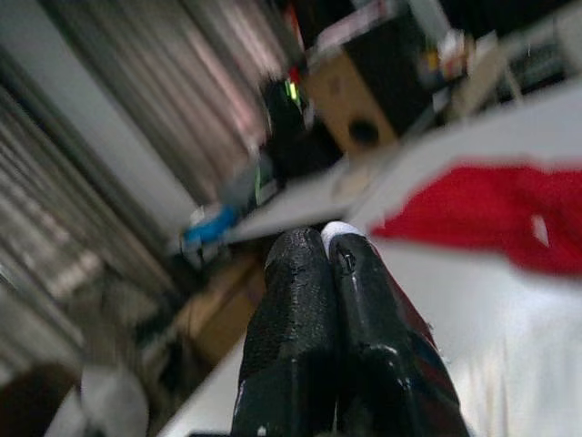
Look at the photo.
<question>Quick one: depth of the surface at column 336, row 415? (in centimetres) Reply in plain English.</question>
<answer>The image puts the surface at column 336, row 415 at a depth of 6.4 centimeters.</answer>
<question>Quick one: depth of the surface at column 560, row 202? (in centimetres) Reply in plain English.</question>
<answer>The image puts the surface at column 560, row 202 at a depth of 40.8 centimeters.</answer>
<question>Quick one: depth of the surface at column 301, row 276? (in centimetres) Reply in plain English.</question>
<answer>The image puts the surface at column 301, row 276 at a depth of 7.1 centimeters.</answer>
<question>Quick one: depth of the surface at column 352, row 277? (in centimetres) Reply in plain English.</question>
<answer>The image puts the surface at column 352, row 277 at a depth of 7.0 centimeters.</answer>
<question>Quick one: depth of the surface at column 299, row 266? (in centimetres) Reply in plain English.</question>
<answer>The image puts the surface at column 299, row 266 at a depth of 7.4 centimeters.</answer>
<question>Quick one: depth of the surface at column 533, row 360? (in centimetres) Reply in plain English.</question>
<answer>The image puts the surface at column 533, row 360 at a depth of 28.2 centimeters.</answer>
<question>From the surface at column 301, row 276, how far is the surface at column 533, row 360? (in centimetres) Reply in plain English.</question>
<answer>The estimated distance from the surface at column 533, row 360 to the surface at column 301, row 276 is 29.5 centimeters.</answer>
<question>Estimate the camera's range to the surface at column 529, row 253. (in centimetres) Reply in plain English.</question>
<answer>Along the camera's viewing axis, the surface at column 529, row 253 is 42.9 centimeters out.</answer>
